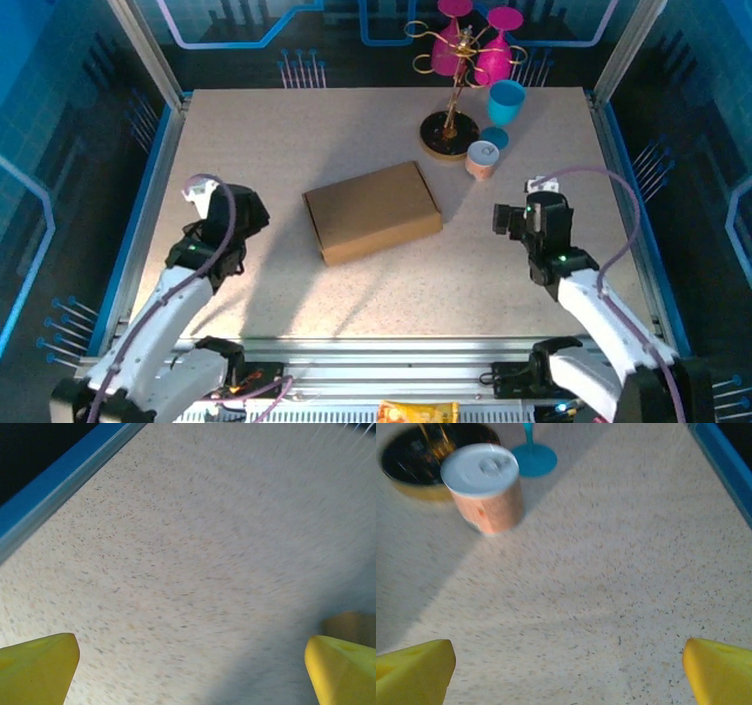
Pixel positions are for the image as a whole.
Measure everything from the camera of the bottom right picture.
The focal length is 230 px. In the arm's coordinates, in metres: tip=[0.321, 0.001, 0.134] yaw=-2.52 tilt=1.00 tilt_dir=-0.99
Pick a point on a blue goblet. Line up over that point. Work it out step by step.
Blue goblet: pixel (533, 458)
Where the gripper would land: (559, 679)
Offset right in the picture ~ -0.041 m
Offset up in the picture ~ 0.283 m
Picture right, in the arm's axes = (cos(yaw), sin(yaw)) = (cos(-2.52), sin(-2.52)) = (-0.813, -0.582)
Picture up, in the arm's axes = (-sin(yaw), cos(yaw)) = (0.582, -0.813)
Move = offset right * picture right + offset up * picture up = -0.041 * (-0.813, -0.582) + 0.283 * (0.582, -0.813) = (0.198, -0.206) m
Target = tip + move = (0.321, 0.001) + (0.198, -0.206) = (0.519, -0.205) m
Length of the move = sqrt(0.198**2 + (-0.206)**2) = 0.286 m
Lined up before moving (within 0.02 m)? 0.286 >= 0.02, so no
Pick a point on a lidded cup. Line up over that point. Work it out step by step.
Lidded cup: pixel (485, 488)
Where the gripper would land: (559, 679)
Offset right in the picture ~ -0.075 m
Offset up in the picture ~ 0.157 m
Picture right, in the arm's axes = (cos(yaw), sin(yaw)) = (cos(-2.52), sin(-2.52)) = (-0.813, -0.582)
Picture up, in the arm's axes = (-sin(yaw), cos(yaw)) = (0.582, -0.813)
Move = offset right * picture right + offset up * picture up = -0.075 * (-0.813, -0.582) + 0.157 * (0.582, -0.813) = (0.152, -0.084) m
Target = tip + move = (0.321, 0.001) + (0.152, -0.084) = (0.473, -0.083) m
Length of the move = sqrt(0.152**2 + (-0.084)**2) = 0.174 m
Lined up before moving (within 0.02 m)? 0.174 >= 0.02, so no
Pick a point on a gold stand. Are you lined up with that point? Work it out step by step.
Gold stand: pixel (411, 464)
Where the gripper would land: (559, 679)
Offset right in the picture ~ -0.192 m
Offset up in the picture ~ 0.241 m
Picture right, in the arm's axes = (cos(yaw), sin(yaw)) = (cos(-2.52), sin(-2.52)) = (-0.813, -0.582)
Picture up, in the arm's axes = (-sin(yaw), cos(yaw)) = (0.582, -0.813)
Move = offset right * picture right + offset up * picture up = -0.192 * (-0.813, -0.582) + 0.241 * (0.582, -0.813) = (0.296, -0.084) m
Target = tip + move = (0.321, 0.001) + (0.296, -0.084) = (0.617, -0.083) m
Length of the move = sqrt(0.296**2 + (-0.084)**2) = 0.308 m
Lined up (within 0.02 m)? 0.308 >= 0.02, so no
